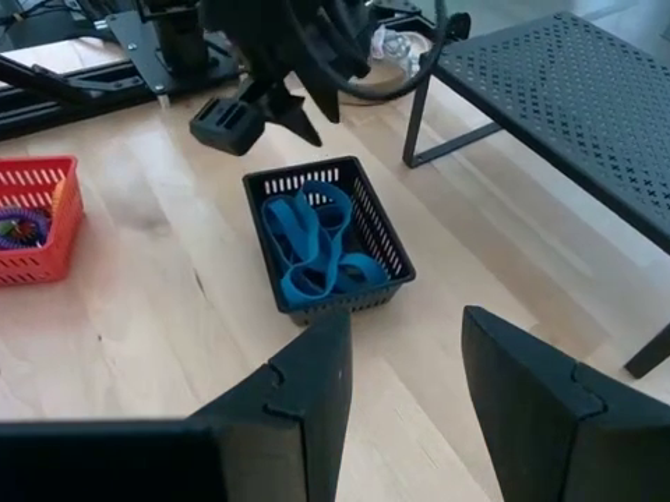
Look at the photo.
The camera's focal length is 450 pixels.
Operator: What is the distance between the camera and point (13, 391) (cm)? Roughly is fine. Reply in plain English.
Robot: That's 35 centimetres.
Operator: Say how far point (190, 32) is from point (13, 391). Measure in cm. Roughly is fine. Reply in plain English.
Robot: My estimate is 43 centimetres.
Operator: Find the depth of point (532, 73). Measure in cm. Roughly is fine. Reply in plain English.
Robot: About 40 centimetres.
Operator: Give me the depth of point (56, 240). Measure in cm. Roughly is fine. Reply in plain English.
Robot: About 40 centimetres from the camera.
